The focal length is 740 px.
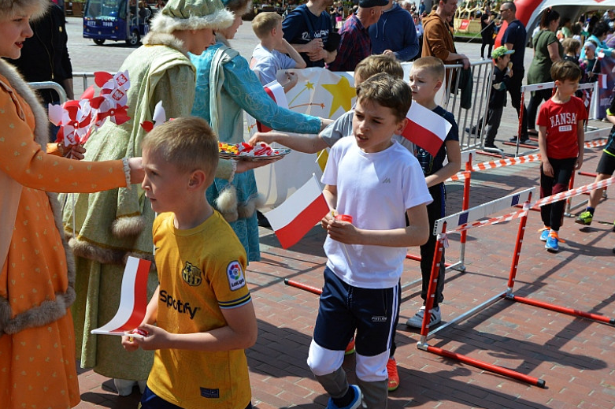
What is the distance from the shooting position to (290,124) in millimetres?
4264

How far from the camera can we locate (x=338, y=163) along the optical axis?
144 inches

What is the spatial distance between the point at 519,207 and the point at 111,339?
6.00 m

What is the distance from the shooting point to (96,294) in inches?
141

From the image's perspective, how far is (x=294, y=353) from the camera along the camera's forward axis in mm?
4725

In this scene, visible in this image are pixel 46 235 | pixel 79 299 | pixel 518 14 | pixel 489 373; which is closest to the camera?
pixel 46 235

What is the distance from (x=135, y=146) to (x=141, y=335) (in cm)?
133

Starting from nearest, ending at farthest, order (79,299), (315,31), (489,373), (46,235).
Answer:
(46,235), (79,299), (489,373), (315,31)

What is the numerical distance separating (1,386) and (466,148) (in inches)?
368

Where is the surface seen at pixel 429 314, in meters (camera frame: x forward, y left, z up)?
(4.80, -0.79, -0.71)

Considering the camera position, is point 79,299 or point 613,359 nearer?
point 79,299

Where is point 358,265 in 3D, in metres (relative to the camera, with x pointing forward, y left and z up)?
(3.41, -0.24, -0.28)

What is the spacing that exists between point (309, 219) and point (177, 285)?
1469 millimetres

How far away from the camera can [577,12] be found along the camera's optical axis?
933 inches

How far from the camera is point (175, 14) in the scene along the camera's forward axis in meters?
3.71

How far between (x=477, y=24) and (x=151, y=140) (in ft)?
129

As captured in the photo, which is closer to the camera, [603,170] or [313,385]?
[313,385]

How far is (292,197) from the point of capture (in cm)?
395

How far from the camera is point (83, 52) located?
24.3m

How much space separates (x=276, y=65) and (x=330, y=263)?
361cm

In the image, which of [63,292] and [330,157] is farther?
[330,157]

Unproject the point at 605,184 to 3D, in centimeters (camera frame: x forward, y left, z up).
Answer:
(734, -292, 20)

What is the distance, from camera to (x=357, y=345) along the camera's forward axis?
11.4ft
